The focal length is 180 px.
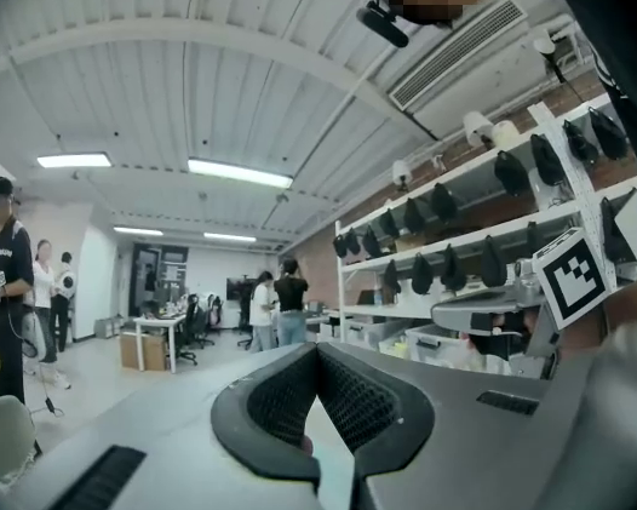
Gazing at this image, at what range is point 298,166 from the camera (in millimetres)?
2291

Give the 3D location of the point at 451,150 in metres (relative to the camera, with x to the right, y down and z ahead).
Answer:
(1.365, -1.057, 1.499)

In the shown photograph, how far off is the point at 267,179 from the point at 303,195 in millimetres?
1138

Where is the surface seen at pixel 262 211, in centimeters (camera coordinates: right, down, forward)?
(-117.9, -92.0, 368.4)

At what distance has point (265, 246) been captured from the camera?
511.4cm

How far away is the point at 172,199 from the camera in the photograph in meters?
2.794

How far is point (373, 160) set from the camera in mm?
2284

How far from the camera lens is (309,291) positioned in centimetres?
405.7

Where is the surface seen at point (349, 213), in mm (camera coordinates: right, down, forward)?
(527, -699, 3051)

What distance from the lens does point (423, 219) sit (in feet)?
3.852

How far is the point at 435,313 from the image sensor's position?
203mm

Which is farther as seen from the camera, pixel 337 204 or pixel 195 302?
pixel 337 204

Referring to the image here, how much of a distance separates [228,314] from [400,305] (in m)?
4.746

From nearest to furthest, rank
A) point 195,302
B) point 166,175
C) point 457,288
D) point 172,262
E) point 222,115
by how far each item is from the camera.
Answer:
1. point 457,288
2. point 222,115
3. point 166,175
4. point 195,302
5. point 172,262

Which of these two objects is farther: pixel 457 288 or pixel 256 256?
pixel 256 256

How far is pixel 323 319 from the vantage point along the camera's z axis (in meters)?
2.808

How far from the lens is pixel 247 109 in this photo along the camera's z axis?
1.435 m

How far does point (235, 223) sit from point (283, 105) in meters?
3.285

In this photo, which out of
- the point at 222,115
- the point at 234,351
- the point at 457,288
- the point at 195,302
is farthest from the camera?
the point at 234,351

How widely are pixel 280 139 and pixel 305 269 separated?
2955 millimetres

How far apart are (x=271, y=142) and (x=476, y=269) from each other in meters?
2.462

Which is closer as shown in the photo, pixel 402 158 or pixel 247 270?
pixel 402 158

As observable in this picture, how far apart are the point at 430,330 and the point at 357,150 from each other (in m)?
2.104
